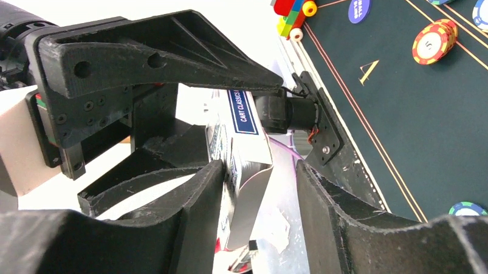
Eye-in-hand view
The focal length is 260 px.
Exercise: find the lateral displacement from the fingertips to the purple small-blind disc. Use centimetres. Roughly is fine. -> right: 16 cm
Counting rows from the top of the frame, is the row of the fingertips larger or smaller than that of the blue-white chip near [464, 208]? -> smaller
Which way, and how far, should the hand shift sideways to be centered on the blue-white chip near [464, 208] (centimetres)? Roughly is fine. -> right: 20 cm
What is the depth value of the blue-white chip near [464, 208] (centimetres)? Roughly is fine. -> approx. 26 cm
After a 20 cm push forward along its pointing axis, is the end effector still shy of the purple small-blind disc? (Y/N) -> Y
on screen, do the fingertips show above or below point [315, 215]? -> above
